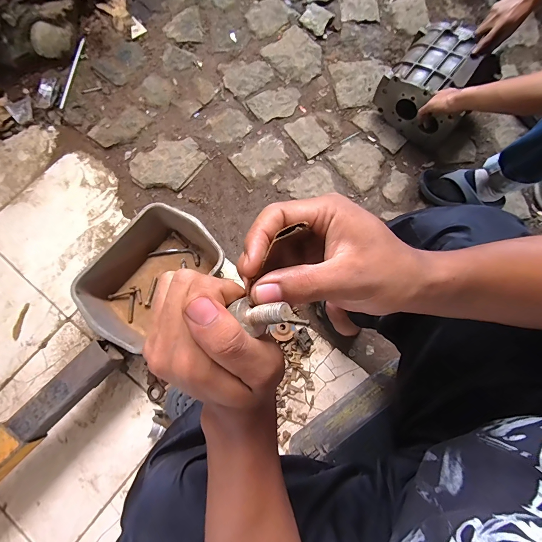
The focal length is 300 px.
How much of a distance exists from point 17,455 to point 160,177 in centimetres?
73.7

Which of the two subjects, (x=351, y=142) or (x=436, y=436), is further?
(x=351, y=142)

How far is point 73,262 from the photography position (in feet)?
2.768

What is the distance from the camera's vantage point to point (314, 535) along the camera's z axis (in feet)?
1.029

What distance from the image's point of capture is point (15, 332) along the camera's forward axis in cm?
79.9

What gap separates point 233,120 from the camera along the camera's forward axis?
926 mm

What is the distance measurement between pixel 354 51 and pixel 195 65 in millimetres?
529

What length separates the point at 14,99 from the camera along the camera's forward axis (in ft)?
2.994

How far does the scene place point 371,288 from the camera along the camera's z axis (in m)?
0.182

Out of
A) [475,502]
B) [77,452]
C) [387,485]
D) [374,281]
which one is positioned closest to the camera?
[374,281]

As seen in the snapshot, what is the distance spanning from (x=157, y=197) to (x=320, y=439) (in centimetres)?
76.7

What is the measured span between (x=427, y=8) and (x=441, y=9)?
5.2cm

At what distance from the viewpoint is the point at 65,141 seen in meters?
0.915

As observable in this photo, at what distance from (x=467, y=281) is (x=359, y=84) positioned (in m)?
0.950

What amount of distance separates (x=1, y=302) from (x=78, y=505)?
1.815 feet

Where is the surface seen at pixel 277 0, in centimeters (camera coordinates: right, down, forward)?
(2.4, -91.2, 100.5)

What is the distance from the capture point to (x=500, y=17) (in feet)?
2.224

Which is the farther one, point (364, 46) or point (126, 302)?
point (364, 46)

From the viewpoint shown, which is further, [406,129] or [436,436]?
[406,129]

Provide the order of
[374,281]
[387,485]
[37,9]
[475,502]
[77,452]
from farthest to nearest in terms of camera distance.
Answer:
[37,9]
[77,452]
[387,485]
[475,502]
[374,281]

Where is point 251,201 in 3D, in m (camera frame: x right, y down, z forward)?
(-0.059, -0.208, 0.894)

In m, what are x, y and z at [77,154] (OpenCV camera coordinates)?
(-0.587, -0.353, 0.906)

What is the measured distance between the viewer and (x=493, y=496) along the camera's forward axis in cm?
28.6
